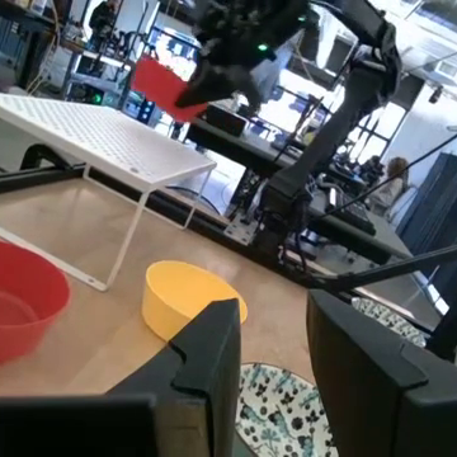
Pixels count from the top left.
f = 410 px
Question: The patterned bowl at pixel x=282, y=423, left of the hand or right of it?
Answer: right

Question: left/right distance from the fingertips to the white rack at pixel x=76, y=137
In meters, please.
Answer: 0.176 left

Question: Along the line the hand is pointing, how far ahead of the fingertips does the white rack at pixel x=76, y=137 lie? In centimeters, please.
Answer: 34.8

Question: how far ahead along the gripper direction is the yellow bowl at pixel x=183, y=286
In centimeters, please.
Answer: 34.4

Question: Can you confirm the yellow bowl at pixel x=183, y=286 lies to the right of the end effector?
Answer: No

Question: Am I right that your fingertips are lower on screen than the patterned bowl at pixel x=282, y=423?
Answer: No

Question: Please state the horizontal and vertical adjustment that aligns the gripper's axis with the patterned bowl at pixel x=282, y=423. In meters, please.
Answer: 0.034 right / 0.220 down

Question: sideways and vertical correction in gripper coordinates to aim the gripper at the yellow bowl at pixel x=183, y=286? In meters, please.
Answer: 0.068 left / 0.173 down

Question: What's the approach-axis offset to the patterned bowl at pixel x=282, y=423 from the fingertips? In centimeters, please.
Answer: 17.9

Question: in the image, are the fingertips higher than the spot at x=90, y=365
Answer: Yes

